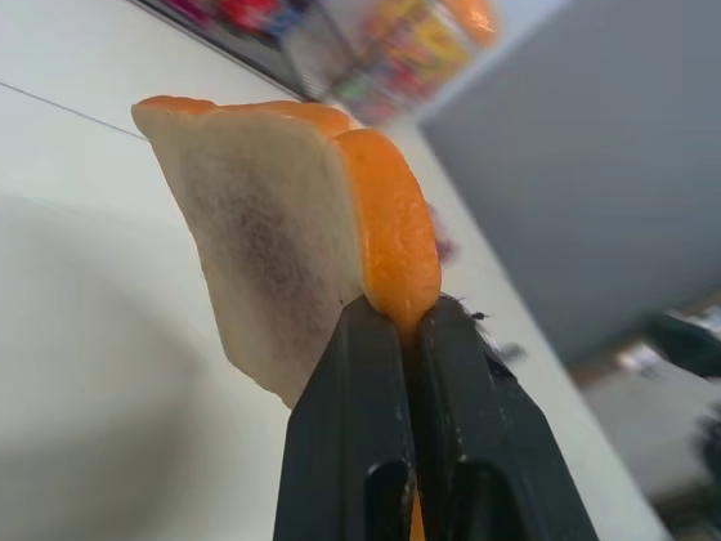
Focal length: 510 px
Depth-wise, the point at 13,240 exceeds the point at 227,113 by 79 millimeters.
The estimated depth of the point at 300,311 from the camera is 133 millimeters.
Relative to the camera, the point at 702,249 sits at a depth of 827 millimeters.
